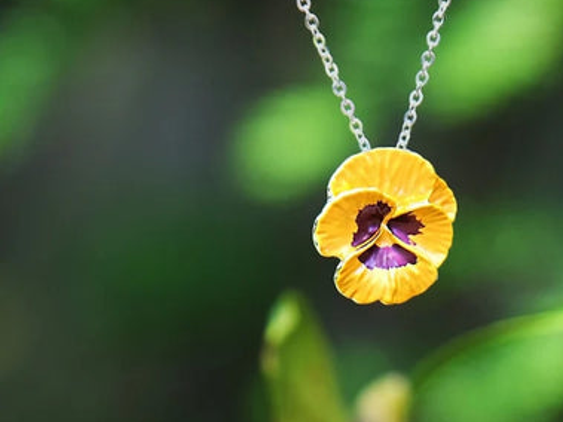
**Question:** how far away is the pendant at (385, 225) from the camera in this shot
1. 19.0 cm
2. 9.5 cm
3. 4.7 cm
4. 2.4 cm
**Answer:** 1.

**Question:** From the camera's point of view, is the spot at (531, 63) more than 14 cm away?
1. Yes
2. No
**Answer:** 1.

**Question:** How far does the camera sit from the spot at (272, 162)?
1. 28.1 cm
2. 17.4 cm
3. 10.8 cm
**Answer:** 1.

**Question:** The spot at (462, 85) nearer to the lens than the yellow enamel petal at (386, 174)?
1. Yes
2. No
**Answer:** 2.

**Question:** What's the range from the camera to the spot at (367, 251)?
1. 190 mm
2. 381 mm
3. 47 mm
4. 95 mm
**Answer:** 1.

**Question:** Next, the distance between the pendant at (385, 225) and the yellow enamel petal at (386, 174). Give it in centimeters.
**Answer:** 0.6 cm

